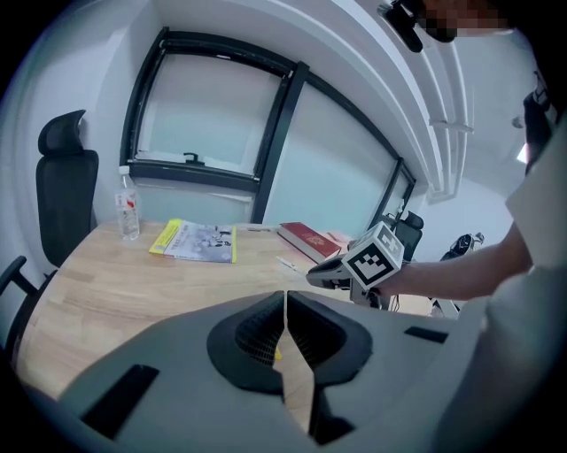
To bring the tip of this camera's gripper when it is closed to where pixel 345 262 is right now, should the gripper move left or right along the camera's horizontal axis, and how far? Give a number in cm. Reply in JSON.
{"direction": "right", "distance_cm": 9.0}

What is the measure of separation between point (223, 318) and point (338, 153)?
1.380 meters

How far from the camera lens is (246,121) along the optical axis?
0.716 meters

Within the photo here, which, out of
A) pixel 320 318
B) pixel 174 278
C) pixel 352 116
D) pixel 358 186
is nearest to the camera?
pixel 320 318

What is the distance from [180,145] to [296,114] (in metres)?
0.819

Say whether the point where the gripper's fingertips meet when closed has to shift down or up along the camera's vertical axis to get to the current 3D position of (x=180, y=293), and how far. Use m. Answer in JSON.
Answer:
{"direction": "down", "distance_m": 0.100}

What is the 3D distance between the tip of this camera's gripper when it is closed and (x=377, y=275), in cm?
14.5

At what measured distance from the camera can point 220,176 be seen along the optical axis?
0.773 m

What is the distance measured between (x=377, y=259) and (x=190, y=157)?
99.9 cm

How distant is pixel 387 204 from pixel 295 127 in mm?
1960

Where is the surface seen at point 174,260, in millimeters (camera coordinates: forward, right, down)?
(308, -312, 99)

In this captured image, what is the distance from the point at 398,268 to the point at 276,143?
877 mm

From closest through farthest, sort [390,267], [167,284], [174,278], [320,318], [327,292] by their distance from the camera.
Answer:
[320,318] → [390,267] → [167,284] → [174,278] → [327,292]

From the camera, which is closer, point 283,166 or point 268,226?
point 268,226

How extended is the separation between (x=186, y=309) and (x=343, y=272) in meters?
0.325

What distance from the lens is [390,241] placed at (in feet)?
0.581

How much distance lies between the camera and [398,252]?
16.8 centimetres

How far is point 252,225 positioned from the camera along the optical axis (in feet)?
2.195

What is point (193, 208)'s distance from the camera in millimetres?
832

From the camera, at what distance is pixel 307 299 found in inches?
3.59

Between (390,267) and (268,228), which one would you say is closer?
(390,267)

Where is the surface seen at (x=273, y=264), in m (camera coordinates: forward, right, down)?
(0.439, -0.037, 0.133)

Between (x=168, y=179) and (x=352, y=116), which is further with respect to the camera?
(x=352, y=116)

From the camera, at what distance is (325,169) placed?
3.692 feet

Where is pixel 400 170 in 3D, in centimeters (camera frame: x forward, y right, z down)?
(147.8, 166.2, -80.1)

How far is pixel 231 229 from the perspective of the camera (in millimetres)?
518

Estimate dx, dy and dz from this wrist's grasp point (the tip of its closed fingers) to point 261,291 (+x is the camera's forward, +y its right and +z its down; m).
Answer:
(0.216, -0.067, 0.120)
